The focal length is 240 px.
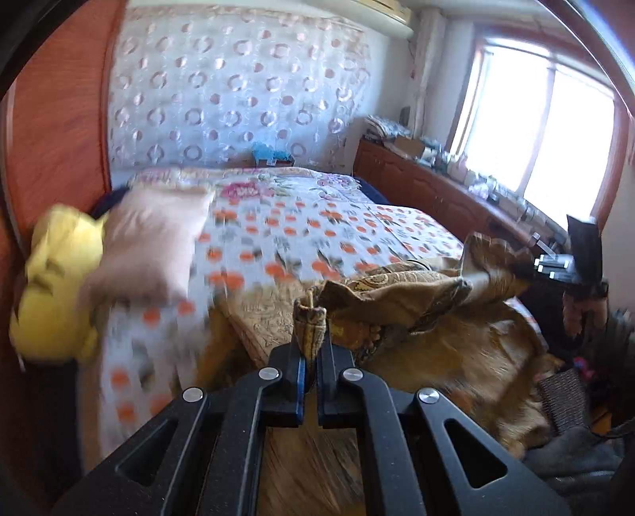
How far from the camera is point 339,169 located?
226.6cm

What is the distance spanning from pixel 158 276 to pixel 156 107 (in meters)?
1.95

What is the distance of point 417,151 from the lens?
1692 mm

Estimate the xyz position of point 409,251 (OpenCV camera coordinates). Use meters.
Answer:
(0.181, -0.028, 0.427)

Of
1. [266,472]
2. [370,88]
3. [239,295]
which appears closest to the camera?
[266,472]

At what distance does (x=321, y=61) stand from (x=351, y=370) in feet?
7.50

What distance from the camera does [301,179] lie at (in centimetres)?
133.7

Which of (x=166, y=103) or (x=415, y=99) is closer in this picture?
(x=166, y=103)

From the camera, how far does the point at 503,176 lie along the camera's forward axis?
1378mm

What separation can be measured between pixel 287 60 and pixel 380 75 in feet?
3.02

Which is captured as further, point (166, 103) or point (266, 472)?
point (166, 103)

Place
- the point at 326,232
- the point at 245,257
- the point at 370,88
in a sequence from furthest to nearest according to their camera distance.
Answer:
the point at 370,88
the point at 326,232
the point at 245,257

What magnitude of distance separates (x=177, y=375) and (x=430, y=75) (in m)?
2.64

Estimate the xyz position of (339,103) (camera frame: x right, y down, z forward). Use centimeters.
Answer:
(25.1, -146.4, 182.4)

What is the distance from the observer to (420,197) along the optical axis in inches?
66.07

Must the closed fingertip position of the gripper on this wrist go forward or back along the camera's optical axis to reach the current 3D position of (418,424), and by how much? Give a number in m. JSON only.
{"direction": "back", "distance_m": 0.071}

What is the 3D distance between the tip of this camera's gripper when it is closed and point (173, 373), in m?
0.14

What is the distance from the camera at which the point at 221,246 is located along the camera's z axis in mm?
319

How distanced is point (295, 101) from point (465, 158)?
145.2 centimetres

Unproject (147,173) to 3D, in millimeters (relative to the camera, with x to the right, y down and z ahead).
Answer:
(-900, -511, 1049)

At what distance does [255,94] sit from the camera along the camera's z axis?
1570 mm

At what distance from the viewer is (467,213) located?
1.35 metres

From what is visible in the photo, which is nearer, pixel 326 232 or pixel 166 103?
pixel 326 232

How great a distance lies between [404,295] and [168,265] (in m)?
0.21

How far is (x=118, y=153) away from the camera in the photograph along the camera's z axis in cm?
135.8

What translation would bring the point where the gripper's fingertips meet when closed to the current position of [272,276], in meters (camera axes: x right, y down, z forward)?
(-0.047, -0.023, 0.163)

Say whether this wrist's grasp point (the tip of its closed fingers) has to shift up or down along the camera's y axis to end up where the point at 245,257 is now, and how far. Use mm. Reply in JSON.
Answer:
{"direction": "up", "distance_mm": 47}
